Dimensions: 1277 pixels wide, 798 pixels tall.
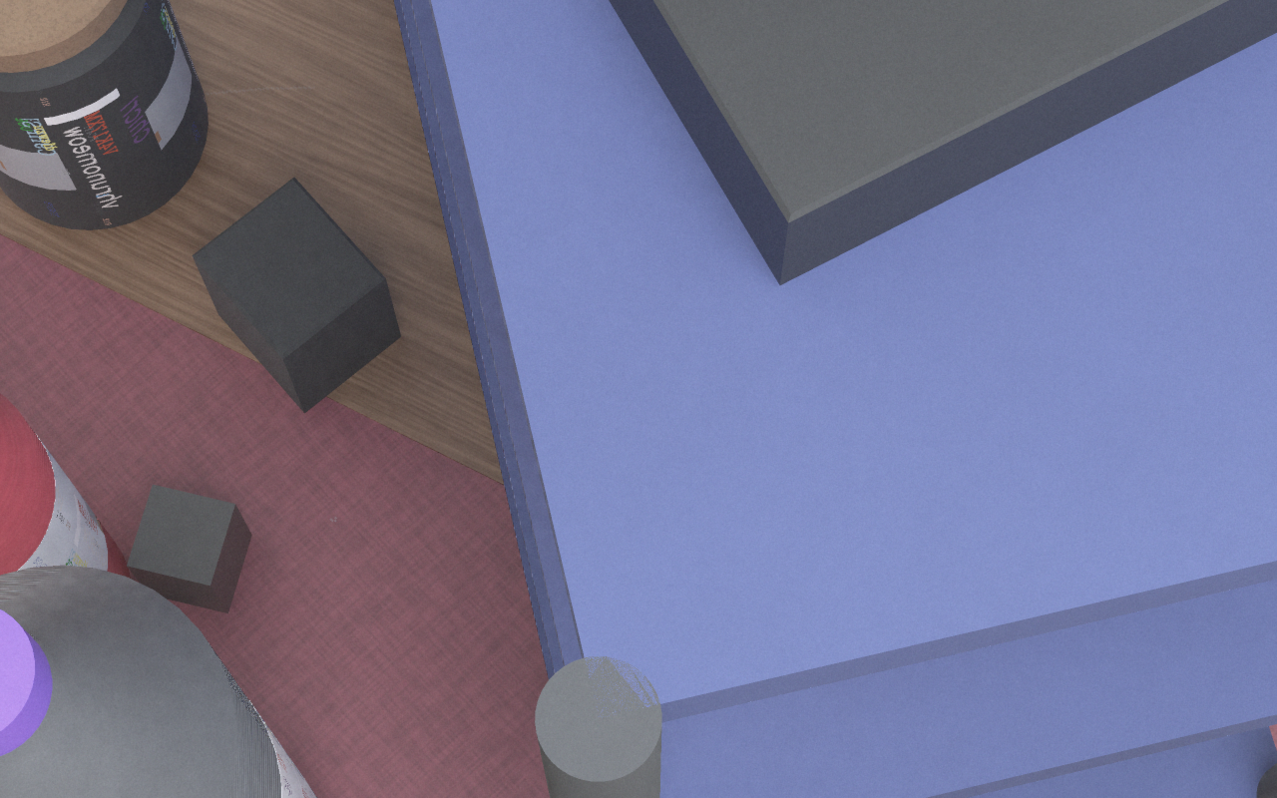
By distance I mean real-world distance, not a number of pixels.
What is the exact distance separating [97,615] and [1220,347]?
0.951ft

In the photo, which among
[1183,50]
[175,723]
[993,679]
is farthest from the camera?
[175,723]

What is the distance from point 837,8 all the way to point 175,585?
0.496 metres

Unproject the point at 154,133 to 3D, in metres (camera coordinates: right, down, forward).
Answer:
(-0.160, -0.088, 0.837)

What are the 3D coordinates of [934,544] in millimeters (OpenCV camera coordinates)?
(43, 21, 371)

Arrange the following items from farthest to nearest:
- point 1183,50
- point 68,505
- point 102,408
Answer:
1. point 102,408
2. point 68,505
3. point 1183,50

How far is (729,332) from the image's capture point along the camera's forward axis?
0.381 metres

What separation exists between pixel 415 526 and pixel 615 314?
47.6 cm

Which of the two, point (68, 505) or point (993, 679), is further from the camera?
point (68, 505)

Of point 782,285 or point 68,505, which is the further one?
point 68,505

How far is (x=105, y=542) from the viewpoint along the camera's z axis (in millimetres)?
806

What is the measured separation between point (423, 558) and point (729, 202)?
0.473m

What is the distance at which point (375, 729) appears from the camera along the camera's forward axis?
828 mm

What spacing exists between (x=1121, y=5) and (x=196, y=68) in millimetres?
584

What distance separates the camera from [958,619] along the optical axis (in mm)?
367

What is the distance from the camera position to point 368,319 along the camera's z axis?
2.741 feet

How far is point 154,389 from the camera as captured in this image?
866 mm

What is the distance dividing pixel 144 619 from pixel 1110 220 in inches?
11.13

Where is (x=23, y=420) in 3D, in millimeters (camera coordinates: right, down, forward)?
(-173, 6, 716)

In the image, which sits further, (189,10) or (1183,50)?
(189,10)

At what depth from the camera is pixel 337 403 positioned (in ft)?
2.835

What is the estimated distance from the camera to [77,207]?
2.818ft

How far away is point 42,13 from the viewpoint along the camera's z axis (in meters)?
0.761
